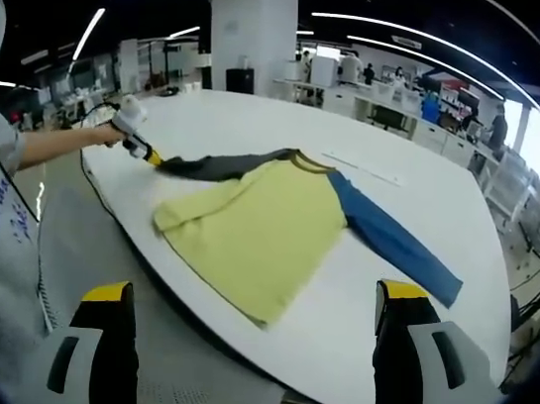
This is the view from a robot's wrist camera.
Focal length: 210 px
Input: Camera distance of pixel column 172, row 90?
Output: 1446 mm
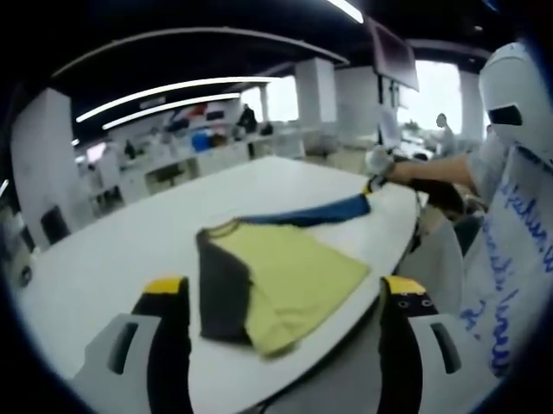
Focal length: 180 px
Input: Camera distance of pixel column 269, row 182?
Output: 930 mm
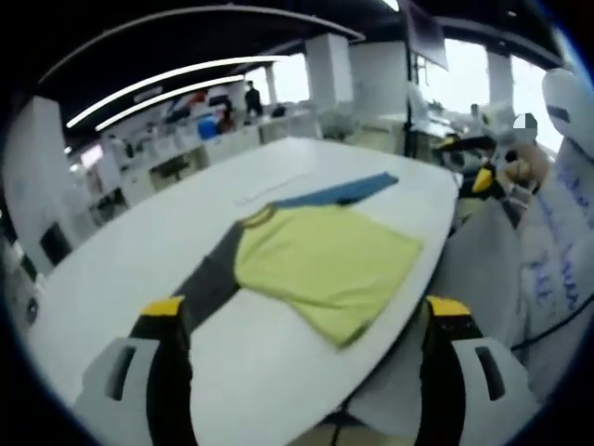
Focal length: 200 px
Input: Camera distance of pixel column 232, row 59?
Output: 3776 mm
